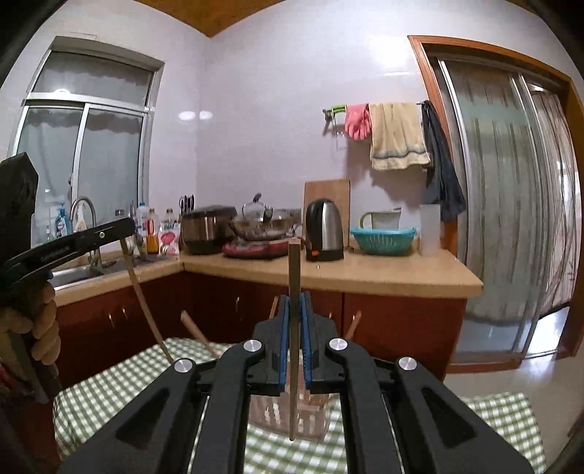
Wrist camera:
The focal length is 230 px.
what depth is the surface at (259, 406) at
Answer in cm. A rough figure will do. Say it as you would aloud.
twenty-nine centimetres
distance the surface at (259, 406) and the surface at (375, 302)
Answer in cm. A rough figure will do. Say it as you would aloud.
forty-two centimetres
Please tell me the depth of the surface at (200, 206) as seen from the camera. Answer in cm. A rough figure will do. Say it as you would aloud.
one hundred sixty-four centimetres
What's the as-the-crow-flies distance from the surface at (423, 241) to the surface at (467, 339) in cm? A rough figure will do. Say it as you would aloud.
one hundred two centimetres
